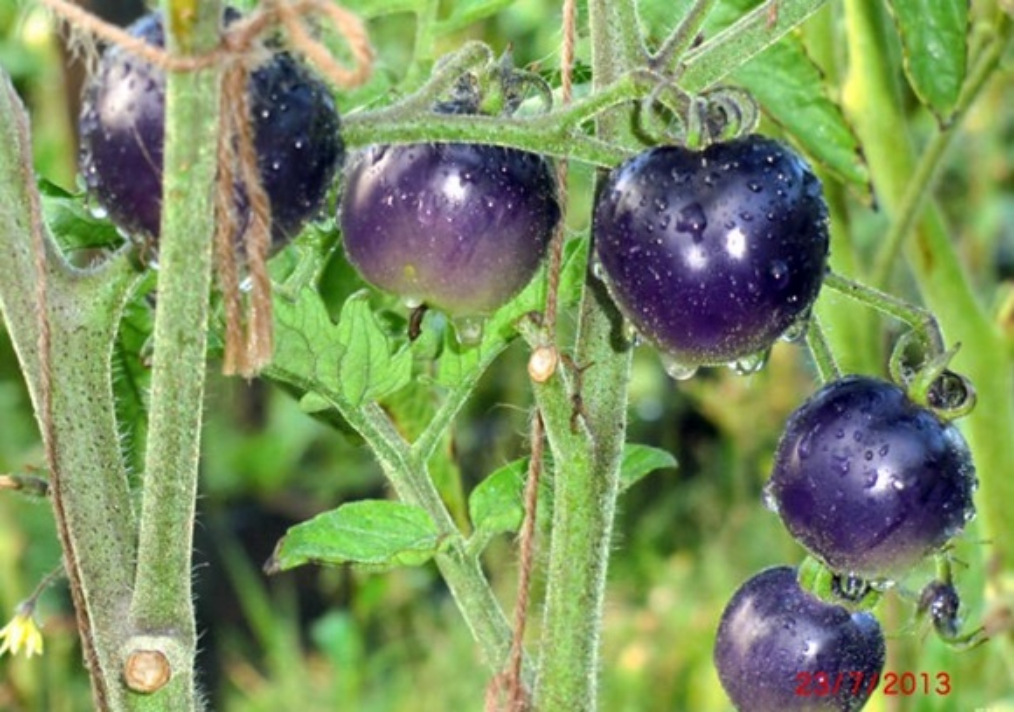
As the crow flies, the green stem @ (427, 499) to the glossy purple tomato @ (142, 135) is fourteen centimetres.
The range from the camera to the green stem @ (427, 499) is fifty-three centimetres.
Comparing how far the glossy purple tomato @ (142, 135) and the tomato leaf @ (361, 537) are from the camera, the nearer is the glossy purple tomato.
